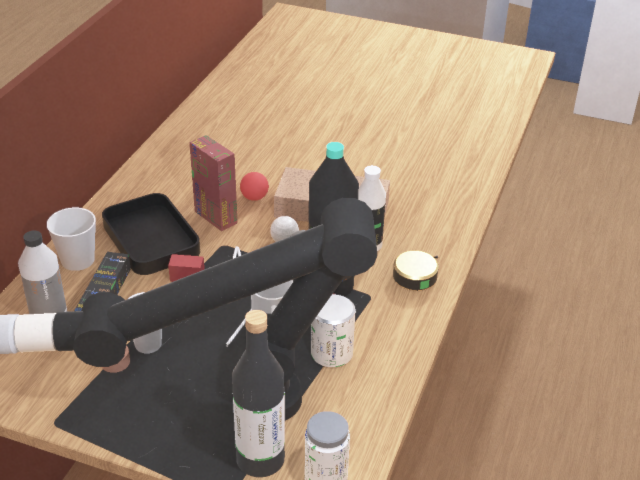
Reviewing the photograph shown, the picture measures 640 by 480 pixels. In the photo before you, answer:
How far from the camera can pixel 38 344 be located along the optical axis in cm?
150.7

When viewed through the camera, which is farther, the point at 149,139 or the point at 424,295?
the point at 149,139

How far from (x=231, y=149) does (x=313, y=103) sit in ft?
0.913

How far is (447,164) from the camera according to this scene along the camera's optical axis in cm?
221.0

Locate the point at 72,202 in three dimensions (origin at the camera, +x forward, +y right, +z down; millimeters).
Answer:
(2120, -530, -80)

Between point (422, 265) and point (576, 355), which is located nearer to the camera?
point (422, 265)

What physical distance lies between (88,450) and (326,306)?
44.9 cm

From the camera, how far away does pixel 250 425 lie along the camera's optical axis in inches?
57.18

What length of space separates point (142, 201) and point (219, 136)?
317mm

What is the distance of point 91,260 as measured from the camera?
1.909 metres

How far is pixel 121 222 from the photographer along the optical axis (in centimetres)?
201.8

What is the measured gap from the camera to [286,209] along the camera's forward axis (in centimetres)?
202.5

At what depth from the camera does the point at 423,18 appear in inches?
131.85

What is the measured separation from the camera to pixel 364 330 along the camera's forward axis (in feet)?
5.859

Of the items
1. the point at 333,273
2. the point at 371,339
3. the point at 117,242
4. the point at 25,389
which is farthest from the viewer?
the point at 117,242

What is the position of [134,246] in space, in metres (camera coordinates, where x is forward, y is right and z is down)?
(1.958, -0.367, 0.013)

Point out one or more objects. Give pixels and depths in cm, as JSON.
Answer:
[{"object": "can", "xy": [415, 270], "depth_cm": 186.6}]

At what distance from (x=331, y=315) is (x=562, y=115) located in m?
2.348
